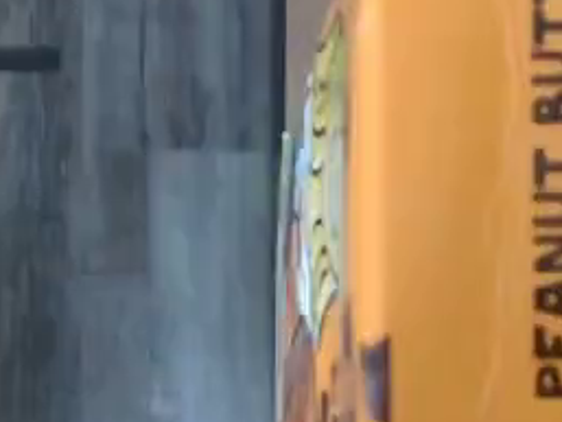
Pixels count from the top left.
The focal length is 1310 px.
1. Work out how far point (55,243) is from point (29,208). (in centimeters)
Roughly 3.4cm.
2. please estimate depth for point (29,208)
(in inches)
It's 40.5in away.
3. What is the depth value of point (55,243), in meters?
Looks like 1.028m.
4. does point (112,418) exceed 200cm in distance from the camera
No.
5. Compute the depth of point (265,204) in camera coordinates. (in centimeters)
Point (265,204) sits about 105.4cm away.
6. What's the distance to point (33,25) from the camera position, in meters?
That's 1.054m.
